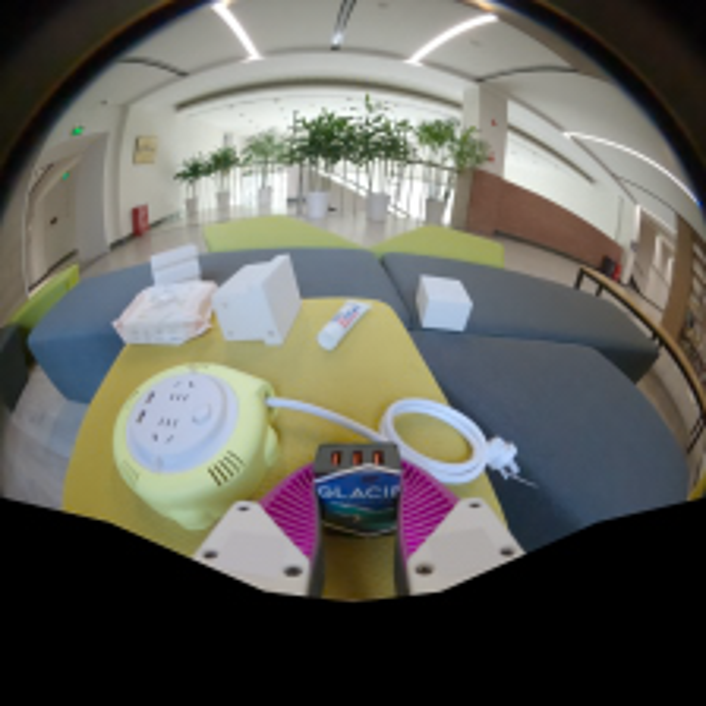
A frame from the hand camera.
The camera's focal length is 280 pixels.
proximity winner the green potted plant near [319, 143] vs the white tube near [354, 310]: The white tube.
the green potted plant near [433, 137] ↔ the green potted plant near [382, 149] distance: 86 cm.
